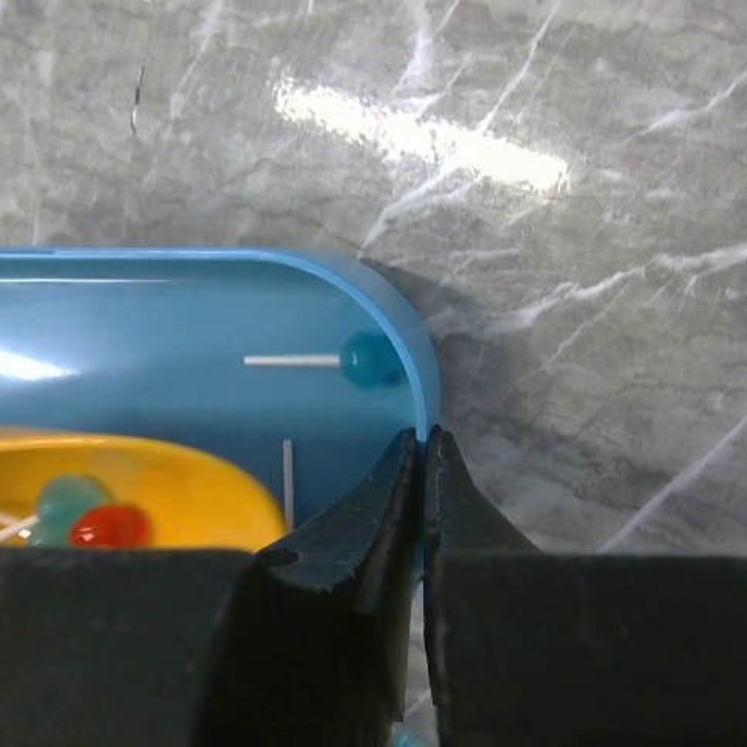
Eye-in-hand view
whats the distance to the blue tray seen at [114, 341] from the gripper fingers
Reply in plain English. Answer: Around 10.9 cm to the blue tray.
